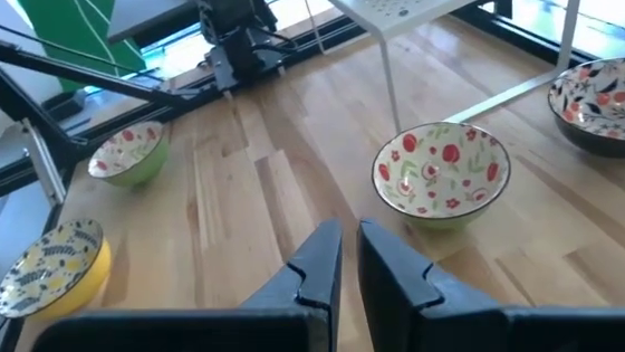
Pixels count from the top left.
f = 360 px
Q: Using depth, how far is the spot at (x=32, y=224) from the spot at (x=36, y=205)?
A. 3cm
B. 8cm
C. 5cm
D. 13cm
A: C
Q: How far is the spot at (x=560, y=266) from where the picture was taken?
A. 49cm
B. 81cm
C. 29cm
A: C
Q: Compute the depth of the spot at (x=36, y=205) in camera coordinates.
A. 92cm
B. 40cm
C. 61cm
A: C
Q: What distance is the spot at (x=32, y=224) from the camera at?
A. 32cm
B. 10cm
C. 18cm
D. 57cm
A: D
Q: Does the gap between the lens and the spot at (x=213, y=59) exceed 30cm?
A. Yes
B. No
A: A
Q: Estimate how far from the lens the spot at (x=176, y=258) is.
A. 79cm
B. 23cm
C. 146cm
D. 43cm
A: D
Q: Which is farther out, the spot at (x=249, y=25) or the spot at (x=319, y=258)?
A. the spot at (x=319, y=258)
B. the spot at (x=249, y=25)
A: B
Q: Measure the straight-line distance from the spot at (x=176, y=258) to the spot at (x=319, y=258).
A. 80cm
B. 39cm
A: B
